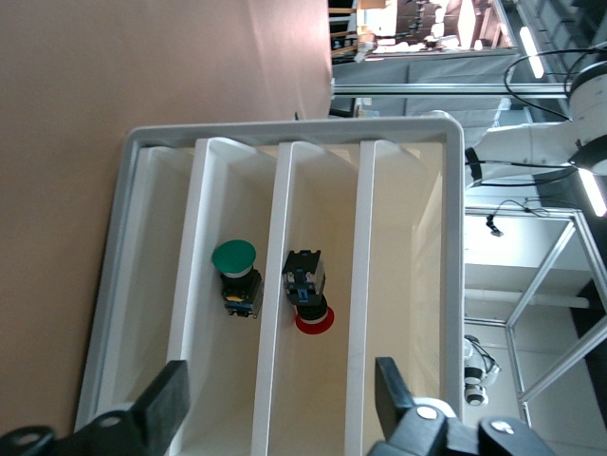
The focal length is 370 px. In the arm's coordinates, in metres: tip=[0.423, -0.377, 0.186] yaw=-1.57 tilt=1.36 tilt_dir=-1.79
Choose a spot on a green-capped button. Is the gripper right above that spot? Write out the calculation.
Green-capped button: pixel (235, 275)
Where the gripper would land: left of the image
Offset right in the image ≈ 0.142 m
Offset up in the image ≈ -0.022 m
Image right, in the arm's axes = (cos(yaw), sin(yaw)) = (cos(-1.57), sin(-1.57)) = (0.001, -1.000)
Image up, in the arm's axes = (-sin(yaw), cos(yaw)) = (1.000, 0.001)
Move = offset right · image right + offset up · image up = 0.142 · (0.001, -1.000) + (-0.022) · (1.000, 0.001) = (-0.022, -0.142) m
Target = tip + move = (0.423, -0.377) + (-0.022, -0.142) = (0.401, -0.519) m
Length of the move = √((-0.022)² + (-0.142)²) = 0.144 m
Lined up (within 0.02 m)? 0.144 ≥ 0.02, so no
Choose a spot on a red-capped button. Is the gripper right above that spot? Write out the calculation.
Red-capped button: pixel (308, 295)
Where the gripper would land: left of the image
Offset right in the image ≈ 0.149 m
Offset up in the image ≈ -0.039 m
Image right, in the arm's axes = (cos(yaw), sin(yaw)) = (cos(-1.57), sin(-1.57)) = (0.001, -1.000)
Image up, in the arm's axes = (-sin(yaw), cos(yaw)) = (1.000, 0.001)
Move = offset right · image right + offset up · image up = 0.149 · (0.001, -1.000) + (-0.039) · (1.000, 0.001) = (-0.039, -0.149) m
Target = tip + move = (0.423, -0.377) + (-0.039, -0.149) = (0.384, -0.526) m
Length of the move = √((-0.039)² + (-0.149)²) = 0.154 m
Lined up (within 0.02 m)? 0.154 ≥ 0.02, so no
